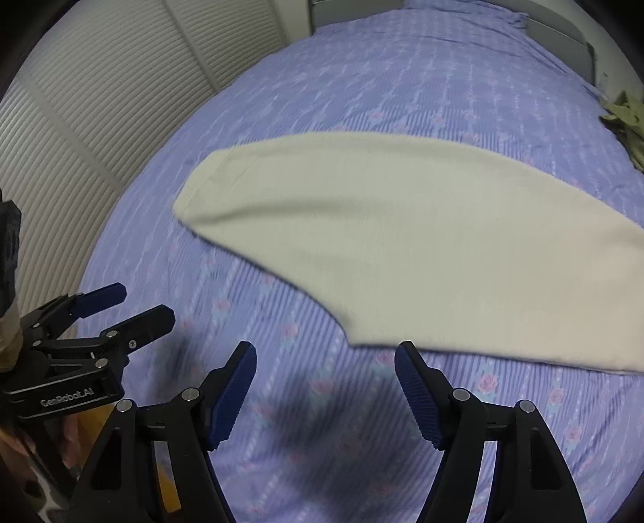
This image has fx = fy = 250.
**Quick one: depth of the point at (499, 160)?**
242 mm

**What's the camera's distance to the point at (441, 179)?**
255 mm

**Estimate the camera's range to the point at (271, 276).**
265 mm

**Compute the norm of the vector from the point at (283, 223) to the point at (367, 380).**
193 mm

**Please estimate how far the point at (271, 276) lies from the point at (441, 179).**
228 mm

